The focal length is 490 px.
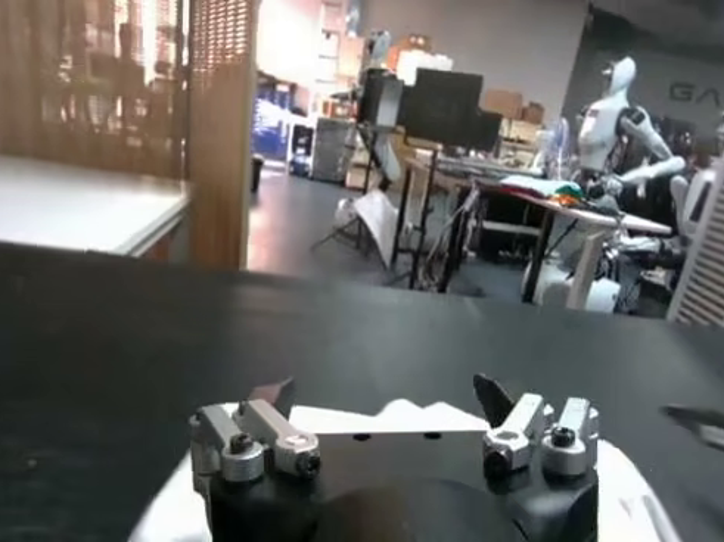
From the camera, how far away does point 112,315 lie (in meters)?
0.48

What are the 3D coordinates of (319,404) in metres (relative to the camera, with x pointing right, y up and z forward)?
(-0.035, -0.109, 0.396)

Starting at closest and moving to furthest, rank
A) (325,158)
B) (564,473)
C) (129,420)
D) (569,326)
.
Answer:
(564,473)
(129,420)
(569,326)
(325,158)

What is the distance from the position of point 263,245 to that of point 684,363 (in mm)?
3134

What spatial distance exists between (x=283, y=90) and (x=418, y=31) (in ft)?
6.48

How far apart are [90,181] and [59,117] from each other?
0.38m

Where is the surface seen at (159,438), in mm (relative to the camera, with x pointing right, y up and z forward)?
(-139, -115, 333)

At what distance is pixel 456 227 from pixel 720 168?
1.09m

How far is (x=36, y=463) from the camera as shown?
0.965 ft

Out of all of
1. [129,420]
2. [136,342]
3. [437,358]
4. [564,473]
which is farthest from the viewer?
[437,358]

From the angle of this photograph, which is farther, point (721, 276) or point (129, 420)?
point (721, 276)

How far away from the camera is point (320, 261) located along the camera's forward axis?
3336 millimetres

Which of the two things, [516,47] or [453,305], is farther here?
[516,47]

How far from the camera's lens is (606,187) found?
257.9 cm

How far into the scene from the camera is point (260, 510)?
0.14m

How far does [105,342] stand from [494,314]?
454 mm

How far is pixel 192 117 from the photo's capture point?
1.26m

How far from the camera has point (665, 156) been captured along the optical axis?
252.7cm

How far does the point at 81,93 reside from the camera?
123.3 centimetres

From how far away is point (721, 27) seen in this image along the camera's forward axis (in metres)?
6.21

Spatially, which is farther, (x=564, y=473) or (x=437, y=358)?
(x=437, y=358)

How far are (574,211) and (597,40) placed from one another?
6147 mm

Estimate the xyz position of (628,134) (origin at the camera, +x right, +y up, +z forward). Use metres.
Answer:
(1.472, 0.750, 2.636)
